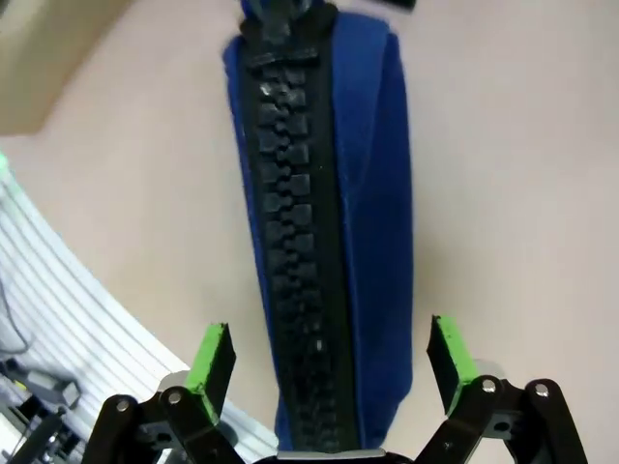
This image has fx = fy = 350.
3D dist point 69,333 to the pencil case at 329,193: 490 millimeters
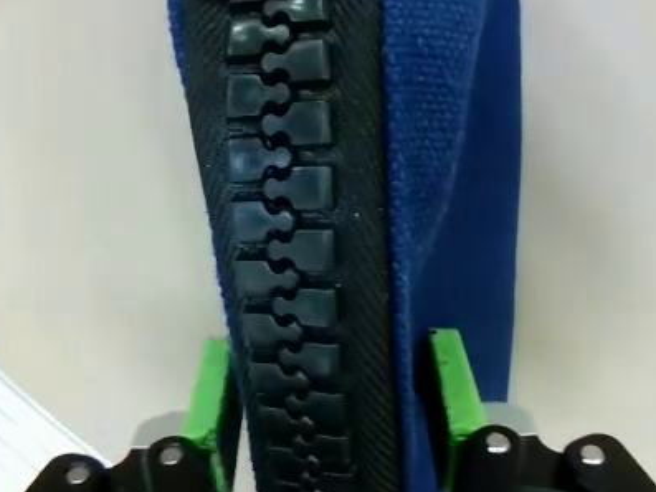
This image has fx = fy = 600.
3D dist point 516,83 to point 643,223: 61 millimeters
